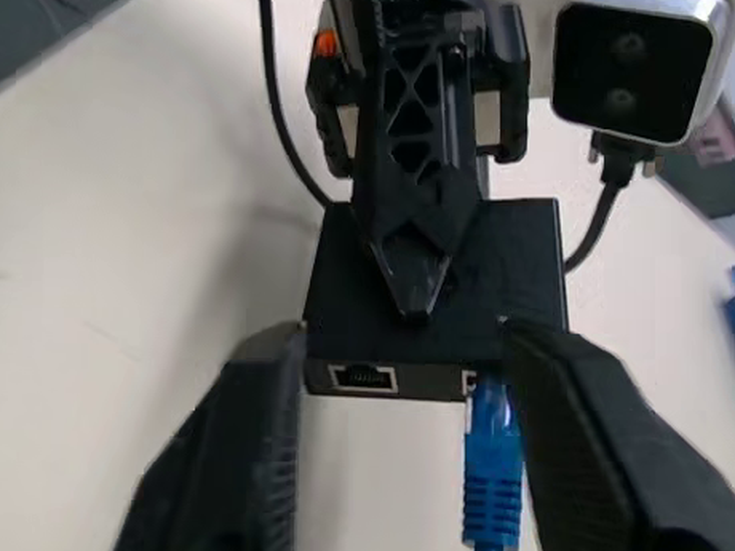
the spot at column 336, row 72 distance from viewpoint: 17.2 cm
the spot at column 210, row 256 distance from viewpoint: 25.8 cm
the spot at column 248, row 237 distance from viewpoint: 27.8 cm
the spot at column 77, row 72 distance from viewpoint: 26.6 cm
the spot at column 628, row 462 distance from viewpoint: 6.4 cm
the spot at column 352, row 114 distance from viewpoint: 17.8 cm
